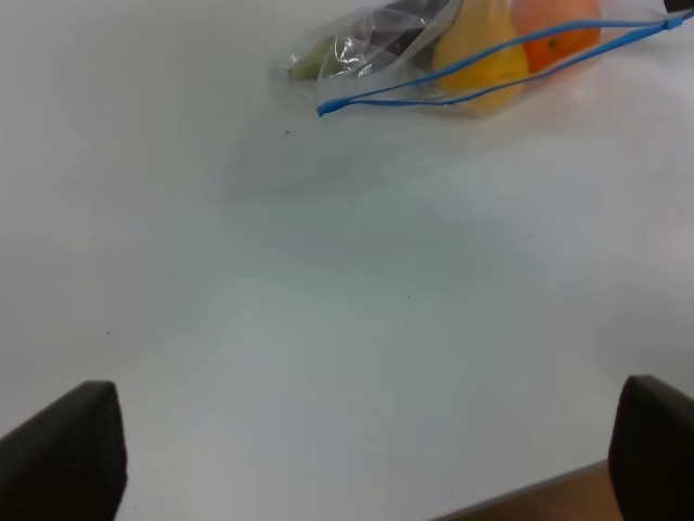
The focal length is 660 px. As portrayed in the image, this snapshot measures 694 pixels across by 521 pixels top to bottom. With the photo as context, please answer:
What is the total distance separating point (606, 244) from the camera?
1.524 ft

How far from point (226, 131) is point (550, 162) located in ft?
0.819

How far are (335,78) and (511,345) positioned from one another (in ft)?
0.844

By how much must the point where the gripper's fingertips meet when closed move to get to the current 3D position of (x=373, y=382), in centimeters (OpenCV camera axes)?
(0.9, 4.1, 27.0)

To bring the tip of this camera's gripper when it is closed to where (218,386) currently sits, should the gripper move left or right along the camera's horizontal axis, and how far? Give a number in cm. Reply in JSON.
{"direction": "left", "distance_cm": 8.2}

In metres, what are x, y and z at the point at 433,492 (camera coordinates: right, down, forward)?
(0.043, 0.123, 0.357)

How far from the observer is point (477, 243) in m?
0.458

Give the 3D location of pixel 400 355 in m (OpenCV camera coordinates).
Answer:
(0.029, 0.056, 0.405)

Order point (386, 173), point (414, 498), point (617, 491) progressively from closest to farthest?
point (617, 491), point (414, 498), point (386, 173)

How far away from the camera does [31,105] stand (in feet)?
1.650

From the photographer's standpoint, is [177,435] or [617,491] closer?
[617,491]

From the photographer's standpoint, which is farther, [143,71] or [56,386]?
[143,71]

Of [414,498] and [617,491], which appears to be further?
[414,498]

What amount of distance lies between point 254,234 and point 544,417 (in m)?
0.218

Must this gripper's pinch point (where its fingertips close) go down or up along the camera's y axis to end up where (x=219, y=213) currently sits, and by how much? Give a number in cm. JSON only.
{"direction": "up", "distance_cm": 6.6}

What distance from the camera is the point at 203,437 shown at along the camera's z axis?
0.368m

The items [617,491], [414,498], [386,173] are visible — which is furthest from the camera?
[386,173]

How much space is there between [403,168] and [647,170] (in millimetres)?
189

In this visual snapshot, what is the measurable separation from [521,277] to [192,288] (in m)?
0.217

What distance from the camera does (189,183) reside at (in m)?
0.468

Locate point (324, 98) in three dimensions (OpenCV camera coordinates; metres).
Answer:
(-0.022, -0.132, 0.522)

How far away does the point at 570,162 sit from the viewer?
1.678 ft

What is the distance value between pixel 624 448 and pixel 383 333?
313 millimetres

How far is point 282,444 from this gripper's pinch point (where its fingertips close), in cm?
25.9

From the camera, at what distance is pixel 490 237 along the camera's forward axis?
0.462 meters

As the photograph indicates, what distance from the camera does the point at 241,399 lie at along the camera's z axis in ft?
1.253

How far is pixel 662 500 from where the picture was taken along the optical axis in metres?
0.092
